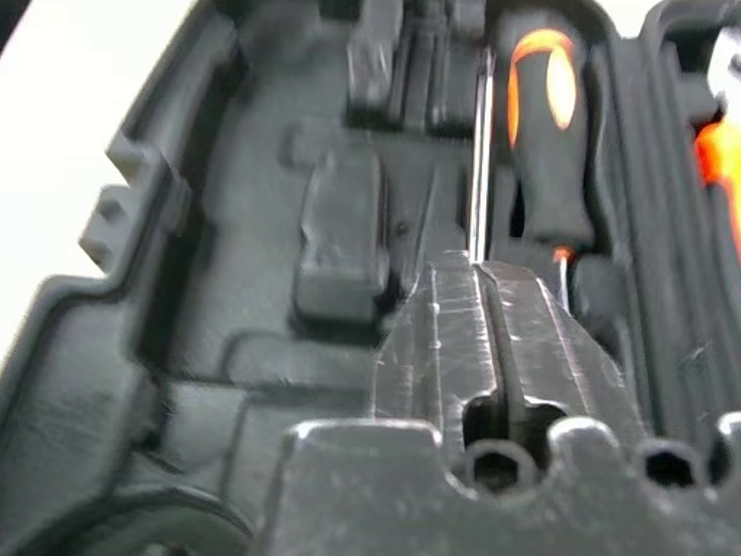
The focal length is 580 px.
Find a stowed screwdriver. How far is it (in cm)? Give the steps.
Location: (548, 114)
Edges: (515, 164), (583, 157)
Size in pixels = √((583 - 515)² + (164 - 157)²) = 68 px
True size ≈ 2.0 cm
Depth = focal length × true size / size in pixels = 580 × 2.0 / 68 = 17.1 cm
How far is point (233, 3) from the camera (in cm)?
19.6
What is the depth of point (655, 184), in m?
0.160
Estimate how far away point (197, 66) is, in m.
0.175
